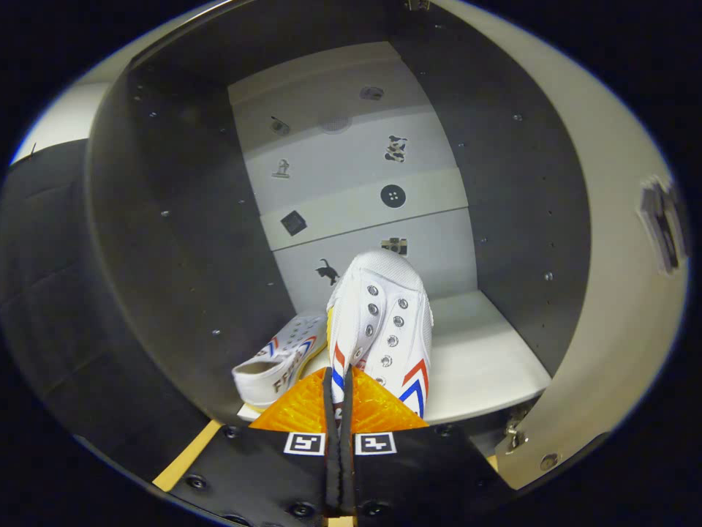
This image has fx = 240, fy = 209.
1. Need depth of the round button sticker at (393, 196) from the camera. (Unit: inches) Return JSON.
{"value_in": 14.8}
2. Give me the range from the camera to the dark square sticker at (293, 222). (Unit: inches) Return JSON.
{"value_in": 16.2}
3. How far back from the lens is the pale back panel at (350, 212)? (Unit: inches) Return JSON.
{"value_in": 15.5}
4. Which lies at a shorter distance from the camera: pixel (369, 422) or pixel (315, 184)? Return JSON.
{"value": "pixel (369, 422)"}
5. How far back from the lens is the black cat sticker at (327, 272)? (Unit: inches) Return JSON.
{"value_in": 17.2}
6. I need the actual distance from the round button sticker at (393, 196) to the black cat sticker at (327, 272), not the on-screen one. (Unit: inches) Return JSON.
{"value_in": 7.6}
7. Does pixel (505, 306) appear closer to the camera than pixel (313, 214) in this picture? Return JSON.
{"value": true}
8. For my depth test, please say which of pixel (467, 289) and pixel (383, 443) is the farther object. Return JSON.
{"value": "pixel (467, 289)"}
